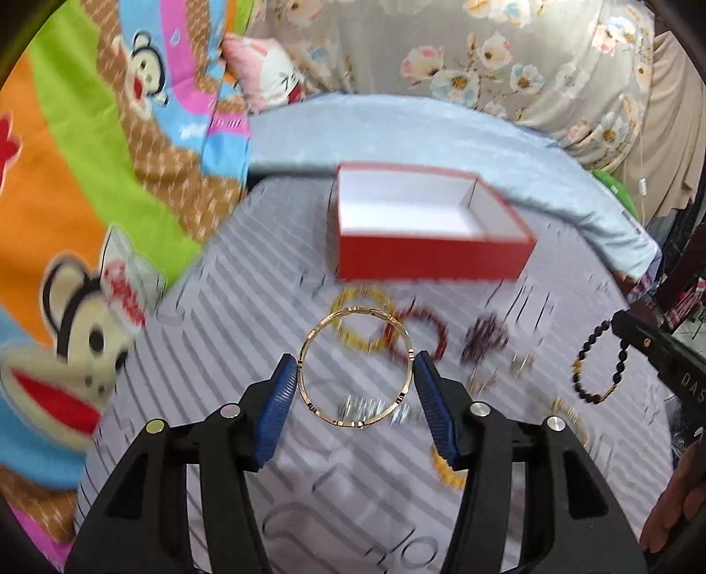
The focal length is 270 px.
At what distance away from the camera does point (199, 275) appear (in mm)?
275

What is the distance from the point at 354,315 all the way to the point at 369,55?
1.132 m

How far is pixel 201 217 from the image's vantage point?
40.2 cm

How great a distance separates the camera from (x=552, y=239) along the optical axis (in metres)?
0.387

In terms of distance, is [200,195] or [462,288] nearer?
[462,288]

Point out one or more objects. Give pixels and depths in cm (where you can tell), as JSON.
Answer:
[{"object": "grey-striped bedsheet", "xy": [247, 309], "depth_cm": 25.5}, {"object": "red beaded bracelet", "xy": [435, 331]}, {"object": "yellow beaded bracelet", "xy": [349, 336]}, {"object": "thin gold metal bangle", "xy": [355, 368]}]

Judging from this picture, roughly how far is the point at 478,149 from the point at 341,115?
0.414 m

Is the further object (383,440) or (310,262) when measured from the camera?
(310,262)

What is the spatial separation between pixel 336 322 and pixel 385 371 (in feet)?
0.218

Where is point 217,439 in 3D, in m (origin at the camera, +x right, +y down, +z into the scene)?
(-0.037, 0.042, 0.059)

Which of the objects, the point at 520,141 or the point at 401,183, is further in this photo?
the point at 520,141

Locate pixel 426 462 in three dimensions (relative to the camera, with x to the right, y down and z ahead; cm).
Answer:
(5.5, 13.2, 16.8)

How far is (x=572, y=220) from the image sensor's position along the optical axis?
44.8cm

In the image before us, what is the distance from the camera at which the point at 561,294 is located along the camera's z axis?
0.293 metres

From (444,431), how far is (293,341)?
0.608 ft

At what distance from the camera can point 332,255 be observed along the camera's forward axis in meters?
0.317

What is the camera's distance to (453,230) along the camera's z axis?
37.1 centimetres

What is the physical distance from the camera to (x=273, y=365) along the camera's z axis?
0.219m
